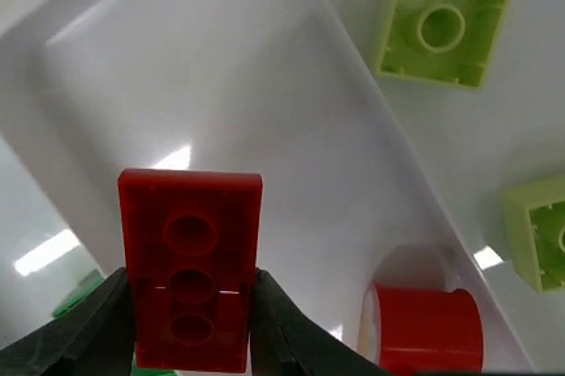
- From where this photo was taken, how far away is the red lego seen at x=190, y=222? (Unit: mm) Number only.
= 125
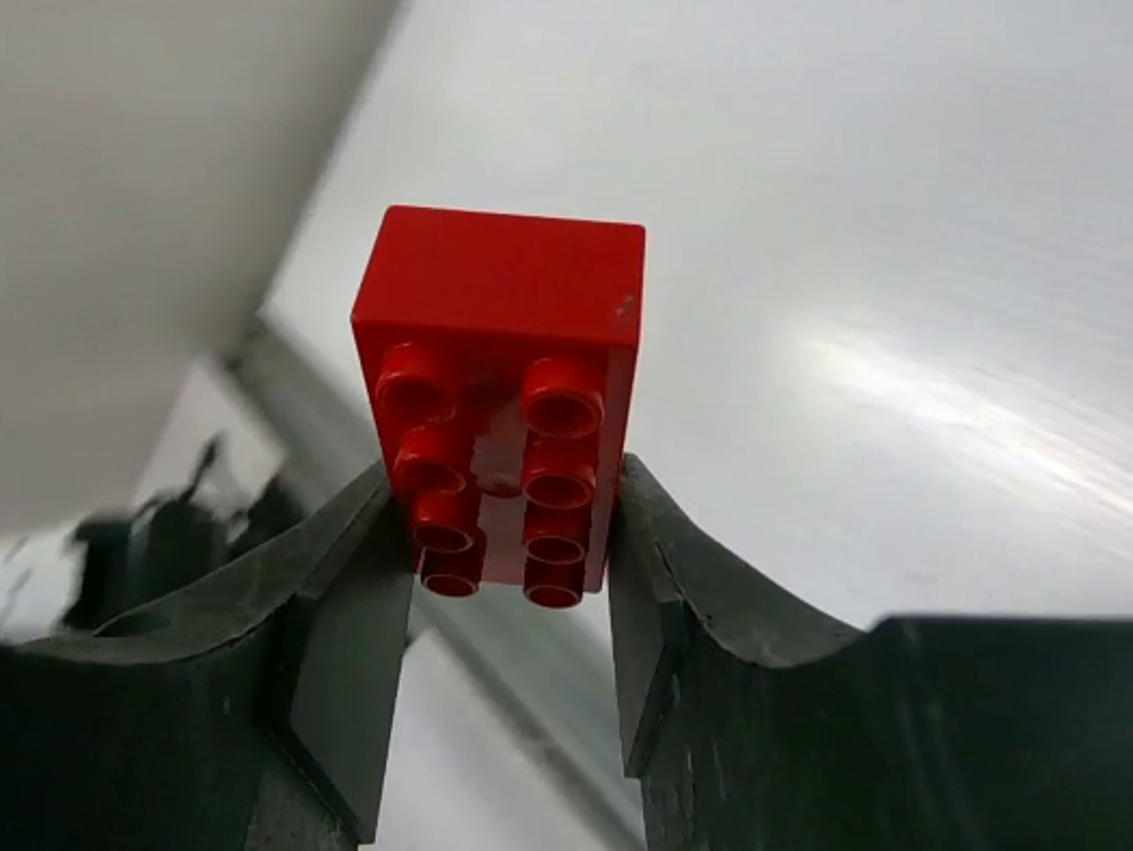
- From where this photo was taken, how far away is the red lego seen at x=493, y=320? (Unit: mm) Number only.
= 91
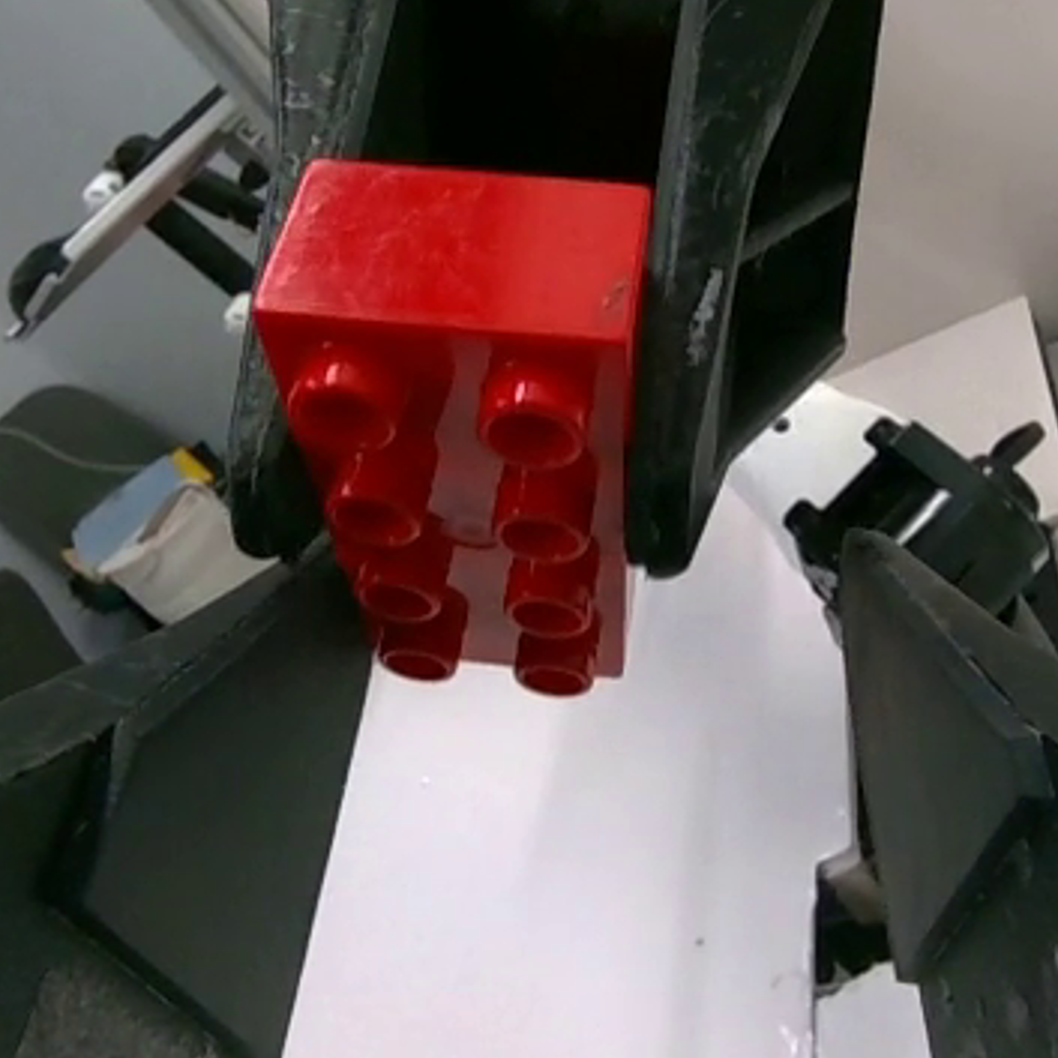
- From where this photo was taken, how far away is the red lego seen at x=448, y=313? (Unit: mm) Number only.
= 94
